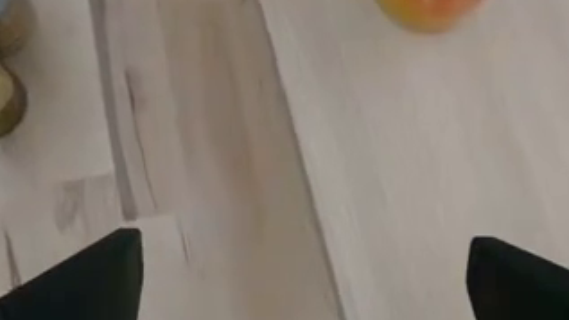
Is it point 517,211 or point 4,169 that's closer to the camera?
Point 517,211
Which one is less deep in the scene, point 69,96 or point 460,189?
Point 460,189
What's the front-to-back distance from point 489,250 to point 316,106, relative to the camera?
14 cm
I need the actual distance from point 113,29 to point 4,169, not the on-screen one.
11 cm
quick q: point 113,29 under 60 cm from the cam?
Yes
